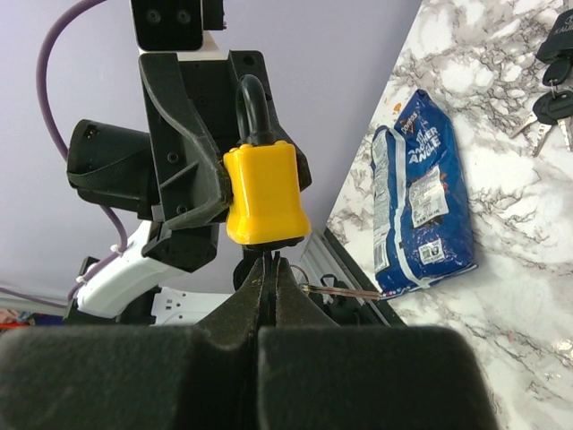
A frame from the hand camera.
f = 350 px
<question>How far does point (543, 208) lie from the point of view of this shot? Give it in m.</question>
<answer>Approximately 0.365 meters.</answer>
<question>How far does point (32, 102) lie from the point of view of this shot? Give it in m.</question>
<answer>Approximately 0.596 meters.</answer>
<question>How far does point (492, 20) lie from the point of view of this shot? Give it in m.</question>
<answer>Approximately 0.490 meters.</answer>
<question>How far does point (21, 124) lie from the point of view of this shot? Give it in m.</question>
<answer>Approximately 0.607 meters.</answer>
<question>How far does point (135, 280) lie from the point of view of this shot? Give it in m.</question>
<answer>Approximately 0.396 meters.</answer>
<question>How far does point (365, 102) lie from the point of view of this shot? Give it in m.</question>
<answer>Approximately 0.745 meters.</answer>
